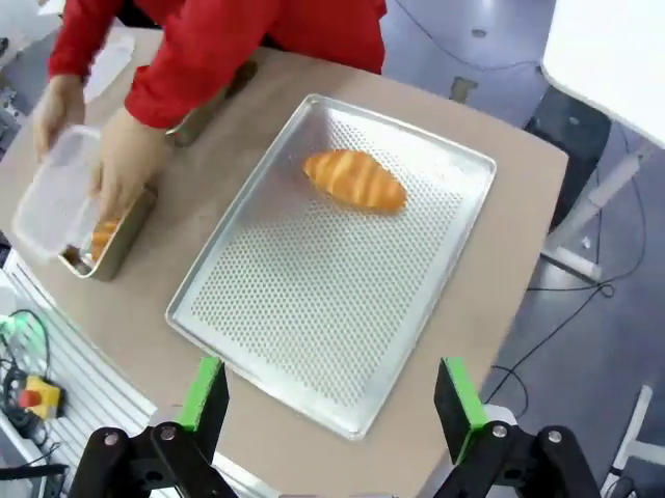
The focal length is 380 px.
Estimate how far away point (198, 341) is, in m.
0.474
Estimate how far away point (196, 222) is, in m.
0.531
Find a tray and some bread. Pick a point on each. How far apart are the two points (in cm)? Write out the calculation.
Tray: at (313, 302), depth ≈ 46.8 cm
Bread: at (352, 178), depth ≈ 45.8 cm
Gap in the image plane ≈ 16.1 cm
Depth gap = 46.8 − 45.8 = 1.0 cm
Total distance = √(gap in the image plane² + depth gap²) = √(16.1² + 1.0²) = 16.1 cm
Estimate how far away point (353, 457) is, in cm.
40.6
